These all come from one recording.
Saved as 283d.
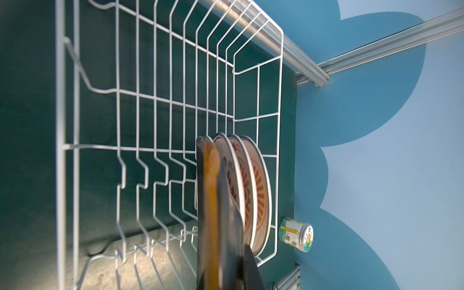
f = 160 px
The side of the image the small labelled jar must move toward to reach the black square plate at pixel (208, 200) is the left.
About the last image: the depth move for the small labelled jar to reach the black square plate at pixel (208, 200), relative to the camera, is closer
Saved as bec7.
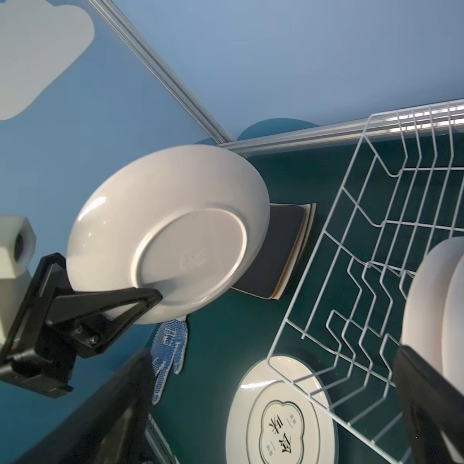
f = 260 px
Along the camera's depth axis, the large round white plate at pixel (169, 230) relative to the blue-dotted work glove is closer.
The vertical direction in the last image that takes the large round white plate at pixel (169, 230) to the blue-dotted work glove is down.
